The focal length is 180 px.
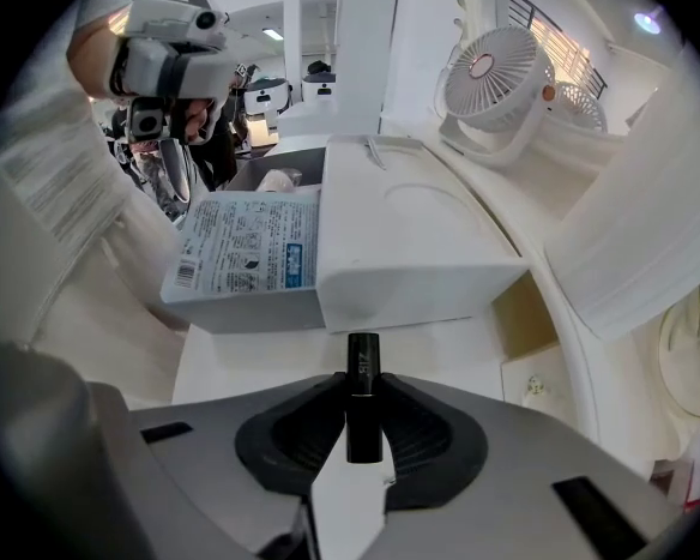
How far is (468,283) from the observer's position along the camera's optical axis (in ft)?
0.329

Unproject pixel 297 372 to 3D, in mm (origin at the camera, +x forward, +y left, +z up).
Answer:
(131, 42, -73)

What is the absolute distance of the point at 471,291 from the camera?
0.110 meters

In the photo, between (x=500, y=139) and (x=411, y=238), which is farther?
(x=500, y=139)

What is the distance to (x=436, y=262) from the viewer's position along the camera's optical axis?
0.278 ft

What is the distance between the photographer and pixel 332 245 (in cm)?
10.7

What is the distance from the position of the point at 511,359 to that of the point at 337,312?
168mm

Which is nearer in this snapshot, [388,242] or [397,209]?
[388,242]

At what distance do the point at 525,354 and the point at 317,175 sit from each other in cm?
32.9

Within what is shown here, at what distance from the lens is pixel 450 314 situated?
0.140 m

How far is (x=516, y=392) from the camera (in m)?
0.097

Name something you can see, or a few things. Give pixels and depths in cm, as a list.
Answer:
- printed label (246, 254): 14.3 cm
- small black makeup tube (362, 355): 10.9 cm

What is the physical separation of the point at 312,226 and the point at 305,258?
0.032 meters

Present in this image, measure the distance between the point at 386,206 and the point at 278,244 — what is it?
9.5 centimetres

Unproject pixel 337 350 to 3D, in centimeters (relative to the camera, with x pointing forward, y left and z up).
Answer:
(14.1, 1.1, -5.8)

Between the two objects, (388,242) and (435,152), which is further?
(435,152)

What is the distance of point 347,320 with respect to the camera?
129mm

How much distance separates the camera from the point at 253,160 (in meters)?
0.228
